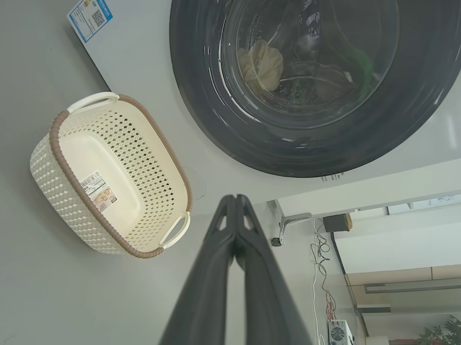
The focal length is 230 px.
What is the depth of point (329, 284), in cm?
241.6
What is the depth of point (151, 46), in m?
0.472
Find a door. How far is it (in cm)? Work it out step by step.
Pixel: (430, 96)
Edge pixels: (178, 88), (450, 88)
Size in pixels = 450 - 178 = 272 px
True size ≈ 45.0 cm
Depth = focal length * true size / size in pixels = 230 * 45.0 / 272 = 38.1 cm
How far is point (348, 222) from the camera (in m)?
3.254
